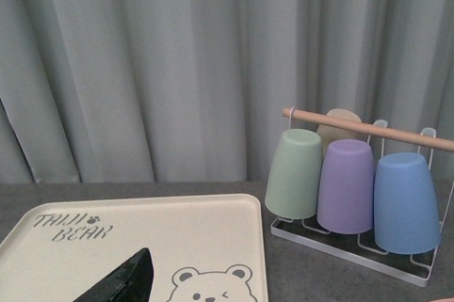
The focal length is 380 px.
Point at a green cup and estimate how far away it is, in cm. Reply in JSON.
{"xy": [292, 187], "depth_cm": 48.5}
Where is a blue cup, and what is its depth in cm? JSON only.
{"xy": [405, 204], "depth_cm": 41.9}
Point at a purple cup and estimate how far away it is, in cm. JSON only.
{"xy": [345, 209], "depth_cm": 45.8}
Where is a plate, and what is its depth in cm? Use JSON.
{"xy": [204, 242], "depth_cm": 54.8}
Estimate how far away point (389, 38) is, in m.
0.624
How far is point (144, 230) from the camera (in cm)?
57.4
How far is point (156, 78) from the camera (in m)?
0.611
